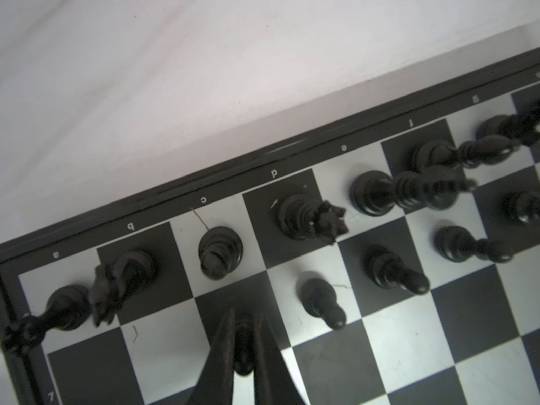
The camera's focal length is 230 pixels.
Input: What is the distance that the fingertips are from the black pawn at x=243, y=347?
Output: approx. 0.8cm
